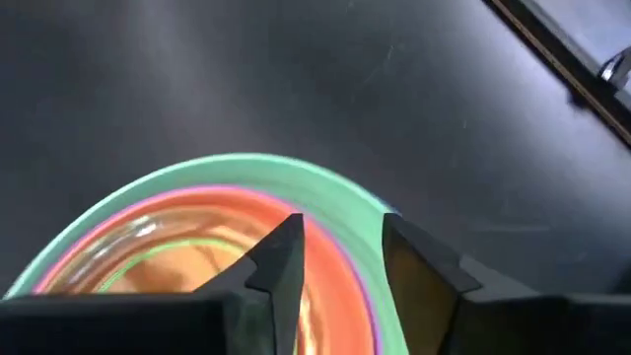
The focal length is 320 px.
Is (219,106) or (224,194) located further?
(219,106)

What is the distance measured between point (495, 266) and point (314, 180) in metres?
0.171

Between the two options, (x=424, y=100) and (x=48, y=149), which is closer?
(x=48, y=149)

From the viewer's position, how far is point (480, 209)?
11.03 inches

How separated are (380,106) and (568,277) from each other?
0.719 ft

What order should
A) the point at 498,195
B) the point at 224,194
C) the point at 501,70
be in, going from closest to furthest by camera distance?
the point at 224,194
the point at 498,195
the point at 501,70

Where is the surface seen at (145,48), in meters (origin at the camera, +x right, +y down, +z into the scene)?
(-0.157, -0.118, 0.295)

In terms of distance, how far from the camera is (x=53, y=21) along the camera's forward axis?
29.3cm

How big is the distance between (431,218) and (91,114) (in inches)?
11.81

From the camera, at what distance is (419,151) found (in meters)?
0.292

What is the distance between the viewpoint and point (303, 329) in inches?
7.90

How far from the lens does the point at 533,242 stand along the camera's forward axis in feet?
0.907

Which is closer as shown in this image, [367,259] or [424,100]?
[367,259]

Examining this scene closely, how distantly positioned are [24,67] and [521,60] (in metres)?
0.486

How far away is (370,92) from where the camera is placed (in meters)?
0.309

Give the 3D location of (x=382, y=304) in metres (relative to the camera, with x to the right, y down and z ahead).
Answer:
(0.045, 0.086, 0.212)

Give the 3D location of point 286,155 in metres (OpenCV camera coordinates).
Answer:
(-0.024, -0.017, 0.274)

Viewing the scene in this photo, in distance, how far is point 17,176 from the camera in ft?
0.794

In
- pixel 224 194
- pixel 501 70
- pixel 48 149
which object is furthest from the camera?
pixel 501 70

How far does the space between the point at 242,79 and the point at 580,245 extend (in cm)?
33.9

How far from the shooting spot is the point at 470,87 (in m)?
0.326

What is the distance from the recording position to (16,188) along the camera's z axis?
0.239 metres

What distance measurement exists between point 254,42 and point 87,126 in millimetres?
165
